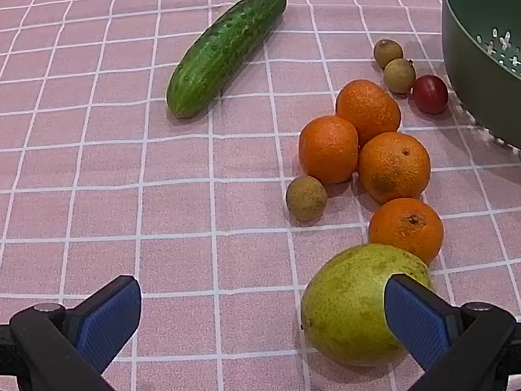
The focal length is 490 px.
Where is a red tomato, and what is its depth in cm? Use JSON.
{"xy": [429, 90], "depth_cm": 35.8}
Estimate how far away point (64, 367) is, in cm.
7.4
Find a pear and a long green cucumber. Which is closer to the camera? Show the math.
Pear: pixel (341, 307), depth ≈ 22.4 cm
Long green cucumber: pixel (220, 49), depth ≈ 35.7 cm
Depths: 22.4 < 35.7
Answer: pear
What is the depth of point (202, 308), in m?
0.274
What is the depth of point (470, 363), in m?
0.076
